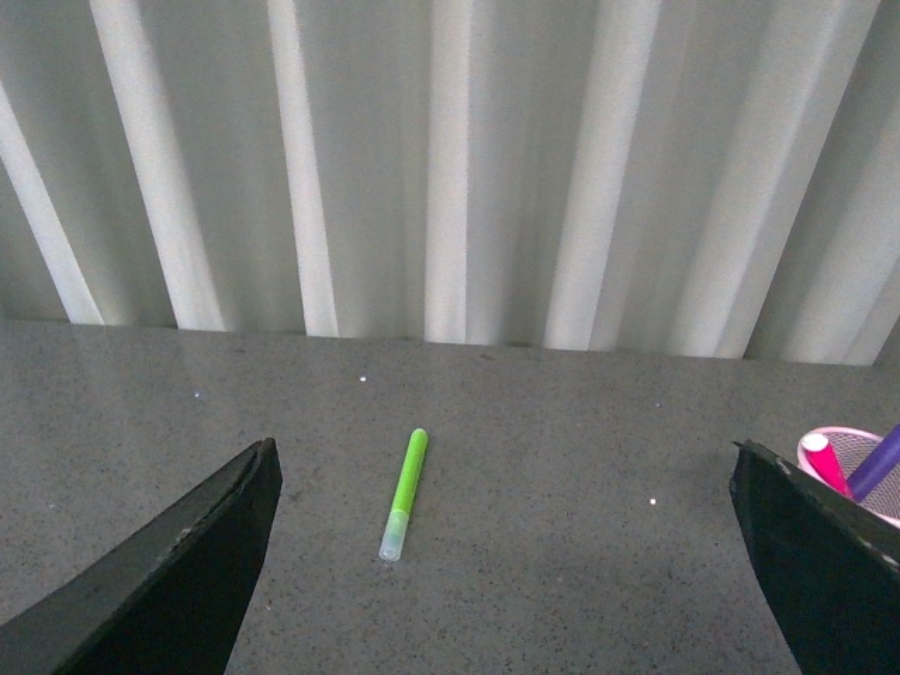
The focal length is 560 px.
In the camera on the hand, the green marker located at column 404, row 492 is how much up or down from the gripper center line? 26.4 centimeters down
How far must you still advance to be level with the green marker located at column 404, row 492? approx. 26.0 centimeters
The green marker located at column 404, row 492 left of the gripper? yes
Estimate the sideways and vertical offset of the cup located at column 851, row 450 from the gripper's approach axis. 29.0 centimeters right, 20.5 centimeters down
